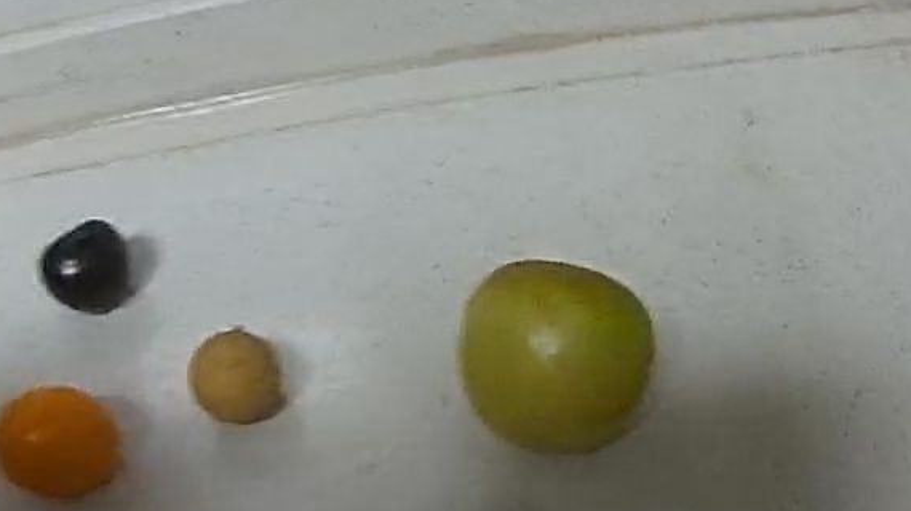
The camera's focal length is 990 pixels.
How wide do my fingers need to spread to hold the yellow-green fruit located at (555, 336)? [cm] Format: JSON -> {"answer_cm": 4.6}
Say the depth of the small dark fruit located at (83, 264). [cm] Format: JSON -> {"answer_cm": 29.9}
